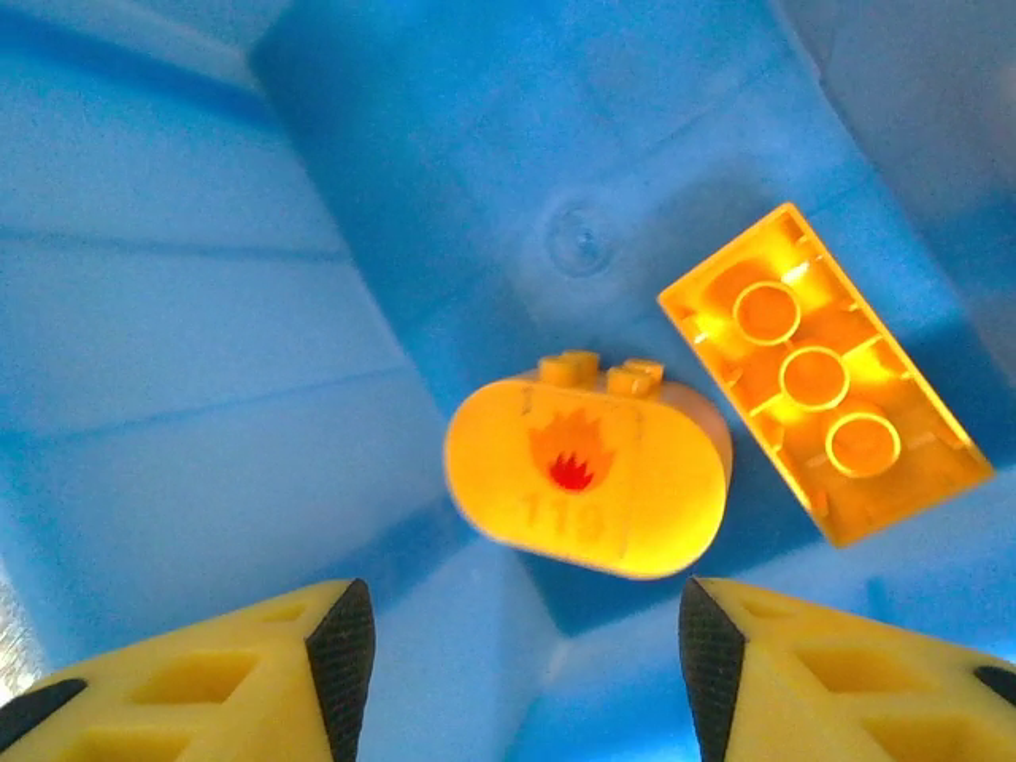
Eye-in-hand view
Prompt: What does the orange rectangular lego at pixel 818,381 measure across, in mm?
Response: roughly 32 mm

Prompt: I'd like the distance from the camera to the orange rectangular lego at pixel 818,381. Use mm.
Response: roughly 122 mm

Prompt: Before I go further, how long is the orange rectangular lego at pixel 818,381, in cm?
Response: roughly 6.3 cm

